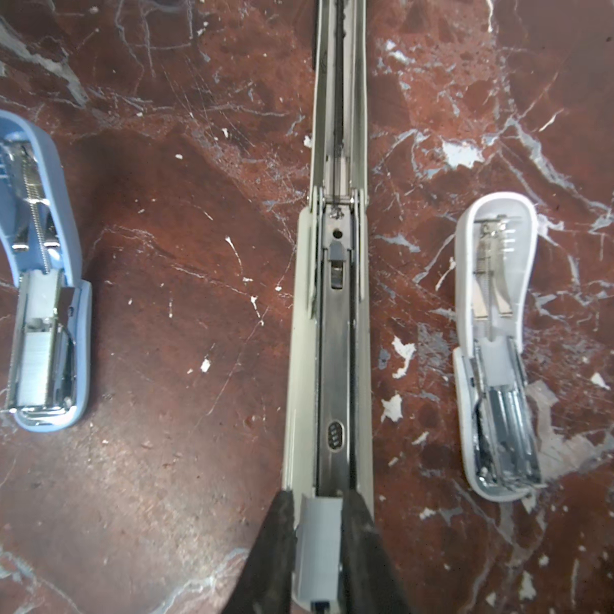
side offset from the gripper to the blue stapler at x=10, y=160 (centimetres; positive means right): -11.2
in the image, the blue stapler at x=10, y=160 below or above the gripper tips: above
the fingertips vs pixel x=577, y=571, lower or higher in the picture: higher
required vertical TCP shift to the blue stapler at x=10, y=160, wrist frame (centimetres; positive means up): 7.6
